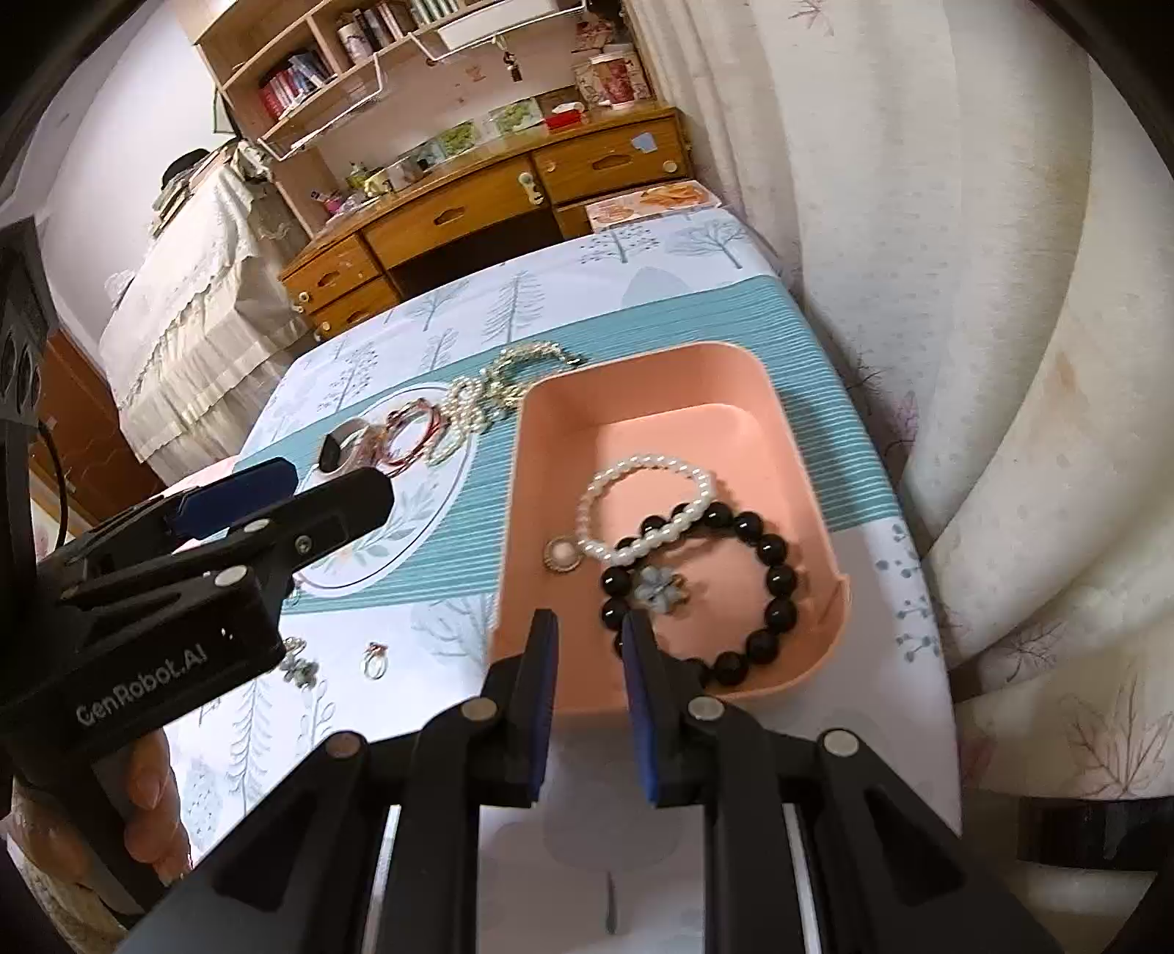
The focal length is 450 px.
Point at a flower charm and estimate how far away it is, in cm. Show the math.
Pixel: (658, 591)
Opposite edges: (635, 587), (687, 593)
Apparent size = √((687 − 635)² + (593 − 587)²) = 52 px
Actual size ≈ 2.3 cm
Depth = focal length × actual size ÷ apparent size = 450 × 2.3 ÷ 52 = 19.9 cm
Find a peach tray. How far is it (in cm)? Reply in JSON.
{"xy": [706, 405], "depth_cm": 25.1}
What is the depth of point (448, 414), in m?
0.32
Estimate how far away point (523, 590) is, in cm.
18.9
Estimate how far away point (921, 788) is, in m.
0.12
